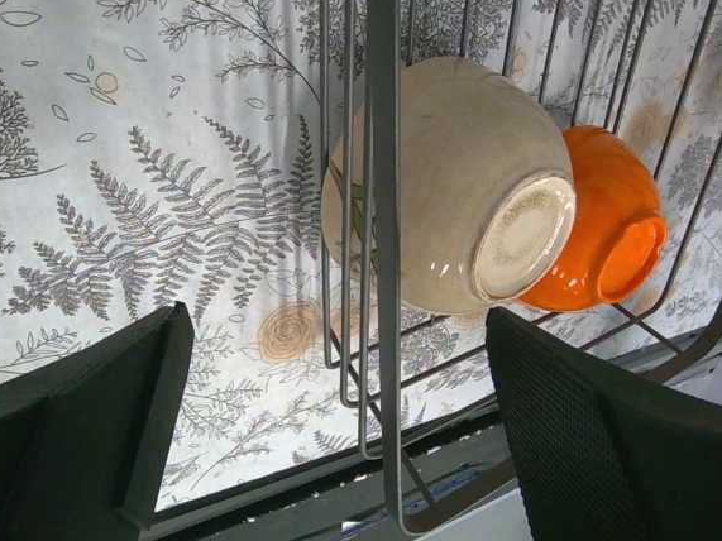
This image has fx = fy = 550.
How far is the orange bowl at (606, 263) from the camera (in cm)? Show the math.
Actual size ≈ 9.5 cm
Opposite edges: (581, 309), (626, 146)
Size in pixels = √((626 - 581)² + (309 - 146)²) = 169 px
Distance = focal length · actual size / size in pixels = 550 · 9.5 / 169 = 30.9 cm
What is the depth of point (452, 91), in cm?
21.2
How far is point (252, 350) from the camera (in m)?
0.292
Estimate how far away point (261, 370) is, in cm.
30.2
